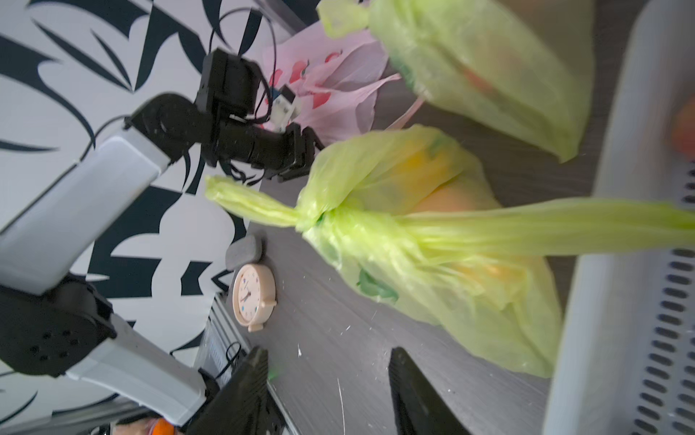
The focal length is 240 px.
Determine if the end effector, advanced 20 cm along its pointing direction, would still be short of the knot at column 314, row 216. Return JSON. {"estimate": false}
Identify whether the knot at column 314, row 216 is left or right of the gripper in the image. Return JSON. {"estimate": "left"}
